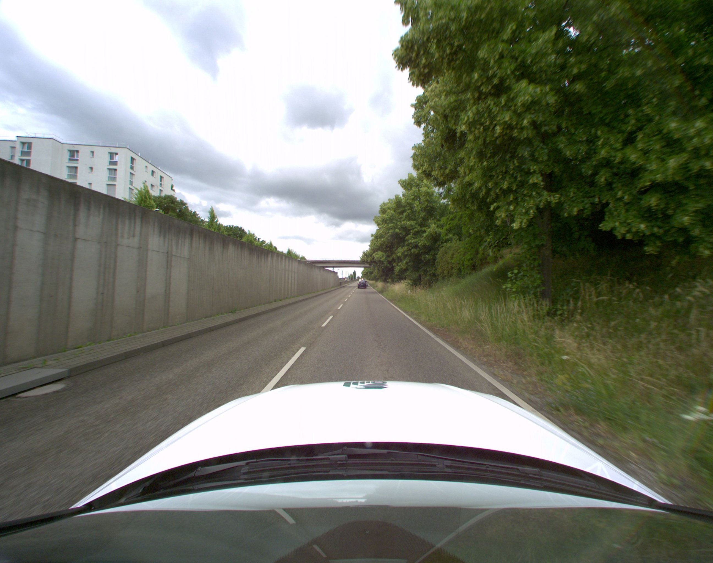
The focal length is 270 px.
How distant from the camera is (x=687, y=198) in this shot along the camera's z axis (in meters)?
4.20

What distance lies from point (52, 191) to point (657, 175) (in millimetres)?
10409

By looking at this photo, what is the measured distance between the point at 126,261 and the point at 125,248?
0.33 metres

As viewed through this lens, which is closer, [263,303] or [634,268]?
[634,268]

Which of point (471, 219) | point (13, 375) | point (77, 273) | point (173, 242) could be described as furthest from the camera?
point (471, 219)

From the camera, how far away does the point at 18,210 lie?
4.50 m

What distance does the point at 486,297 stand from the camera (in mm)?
9991

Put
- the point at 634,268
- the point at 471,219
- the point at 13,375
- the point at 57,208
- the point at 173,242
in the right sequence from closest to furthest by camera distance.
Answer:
the point at 13,375 → the point at 57,208 → the point at 634,268 → the point at 173,242 → the point at 471,219

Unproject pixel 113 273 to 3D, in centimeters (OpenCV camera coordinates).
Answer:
(-581, -14, 625)

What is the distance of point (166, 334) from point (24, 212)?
12.0 feet

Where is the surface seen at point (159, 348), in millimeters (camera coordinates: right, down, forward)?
(-4743, 1603, 6278)

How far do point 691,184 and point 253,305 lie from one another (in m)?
15.5

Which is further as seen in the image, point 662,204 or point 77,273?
point 77,273

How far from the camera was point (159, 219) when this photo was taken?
25.1ft

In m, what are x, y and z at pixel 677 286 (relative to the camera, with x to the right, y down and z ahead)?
(5.60, 0.11, 4.72)

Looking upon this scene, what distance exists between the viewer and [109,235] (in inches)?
242

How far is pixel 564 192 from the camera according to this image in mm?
5522

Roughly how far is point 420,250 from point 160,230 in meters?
15.5

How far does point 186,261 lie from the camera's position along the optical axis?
8876 millimetres

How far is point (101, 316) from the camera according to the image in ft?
19.6

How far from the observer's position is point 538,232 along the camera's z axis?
6603 millimetres

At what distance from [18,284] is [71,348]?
5.00 feet

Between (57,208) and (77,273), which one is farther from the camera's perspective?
(77,273)
